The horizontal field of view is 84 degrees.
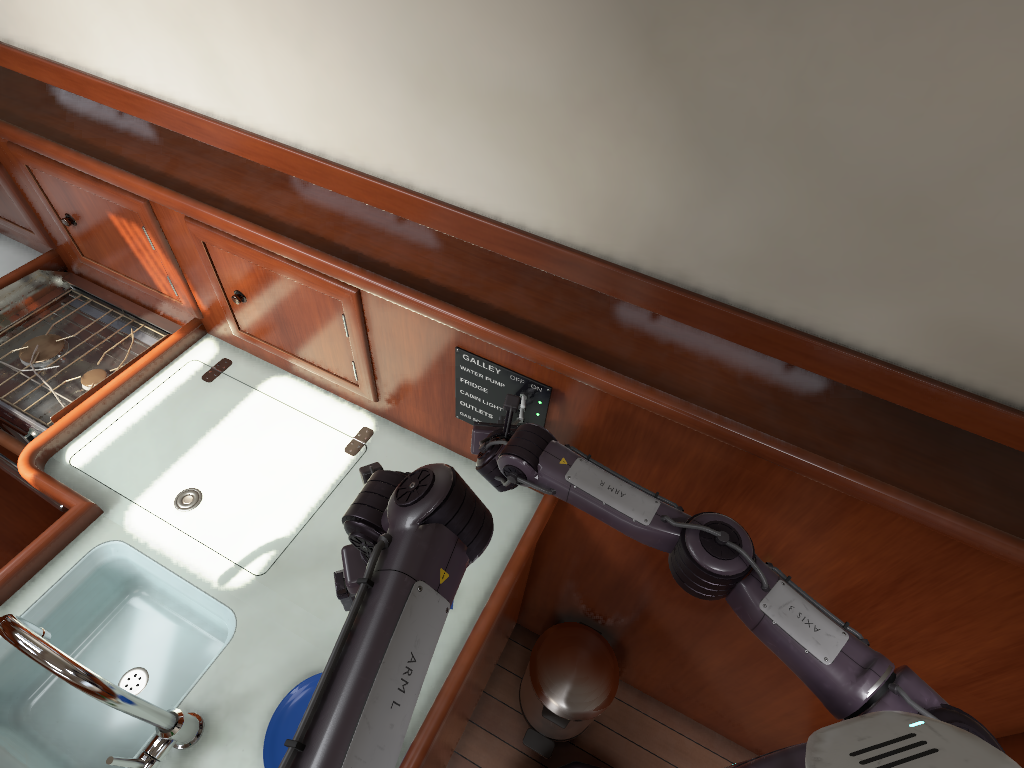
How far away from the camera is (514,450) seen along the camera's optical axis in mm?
815

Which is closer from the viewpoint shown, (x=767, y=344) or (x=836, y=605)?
(x=767, y=344)

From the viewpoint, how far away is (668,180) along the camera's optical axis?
663mm

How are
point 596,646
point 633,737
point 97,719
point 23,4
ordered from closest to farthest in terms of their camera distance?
point 23,4 → point 97,719 → point 596,646 → point 633,737

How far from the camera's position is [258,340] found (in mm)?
1391

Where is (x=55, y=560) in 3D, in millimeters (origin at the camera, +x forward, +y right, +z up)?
(1119, -901, -348)

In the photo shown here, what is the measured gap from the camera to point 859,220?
598 mm

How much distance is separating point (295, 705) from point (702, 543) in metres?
0.76

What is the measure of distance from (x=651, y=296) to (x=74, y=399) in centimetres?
145.9

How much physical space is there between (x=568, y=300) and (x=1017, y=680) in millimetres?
1019

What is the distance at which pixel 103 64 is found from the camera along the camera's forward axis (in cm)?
98.4

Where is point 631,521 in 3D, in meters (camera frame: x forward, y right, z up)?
(0.762, 0.161, -0.185)

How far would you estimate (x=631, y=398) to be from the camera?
91.1 centimetres

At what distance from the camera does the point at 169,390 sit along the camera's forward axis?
4.599 ft

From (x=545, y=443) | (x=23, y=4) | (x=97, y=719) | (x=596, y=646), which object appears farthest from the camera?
(x=596, y=646)

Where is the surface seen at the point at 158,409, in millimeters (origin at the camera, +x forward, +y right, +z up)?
(1364, -850, -61)

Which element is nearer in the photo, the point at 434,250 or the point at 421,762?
the point at 421,762

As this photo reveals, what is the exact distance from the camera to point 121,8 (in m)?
0.88

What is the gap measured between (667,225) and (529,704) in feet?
4.89

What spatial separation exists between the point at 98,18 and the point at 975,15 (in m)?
1.17

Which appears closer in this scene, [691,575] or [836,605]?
[691,575]

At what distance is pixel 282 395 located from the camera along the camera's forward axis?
1.42m

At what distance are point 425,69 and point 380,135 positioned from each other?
0.14m
